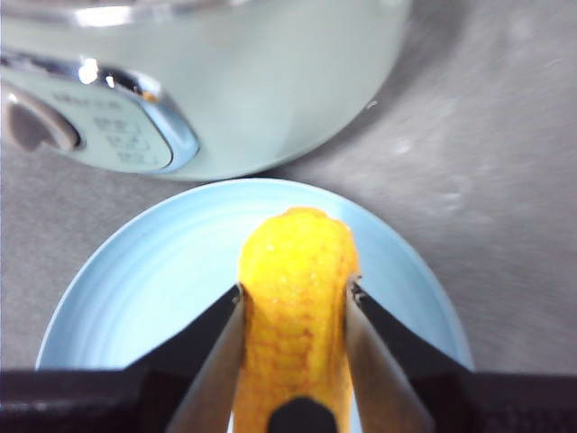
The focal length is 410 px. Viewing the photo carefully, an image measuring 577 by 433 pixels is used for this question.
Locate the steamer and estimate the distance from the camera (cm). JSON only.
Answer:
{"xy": [225, 82], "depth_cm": 15.1}

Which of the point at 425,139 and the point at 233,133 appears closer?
the point at 233,133

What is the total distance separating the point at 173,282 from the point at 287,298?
0.123 metres

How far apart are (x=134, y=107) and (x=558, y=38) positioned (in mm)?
279

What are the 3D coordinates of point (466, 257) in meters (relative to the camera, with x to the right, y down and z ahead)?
(0.094, 0.023, 0.225)

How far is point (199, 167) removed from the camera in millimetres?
200

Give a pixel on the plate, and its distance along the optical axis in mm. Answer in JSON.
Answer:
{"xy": [135, 288], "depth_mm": 216}

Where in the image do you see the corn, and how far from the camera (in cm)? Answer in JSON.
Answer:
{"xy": [297, 298], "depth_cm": 11.5}

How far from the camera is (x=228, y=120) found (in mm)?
170

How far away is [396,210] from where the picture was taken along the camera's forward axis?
0.776 feet

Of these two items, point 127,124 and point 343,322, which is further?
point 127,124

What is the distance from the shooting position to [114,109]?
0.150 metres

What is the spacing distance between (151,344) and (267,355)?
0.389ft

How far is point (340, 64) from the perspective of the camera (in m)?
0.173

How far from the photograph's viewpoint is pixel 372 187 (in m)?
0.242

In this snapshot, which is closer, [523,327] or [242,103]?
[242,103]

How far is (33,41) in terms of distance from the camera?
0.132 metres

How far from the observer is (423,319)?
0.202 m

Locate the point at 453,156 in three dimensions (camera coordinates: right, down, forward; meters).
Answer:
(0.096, -0.036, 0.247)

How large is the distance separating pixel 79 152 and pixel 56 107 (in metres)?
0.033
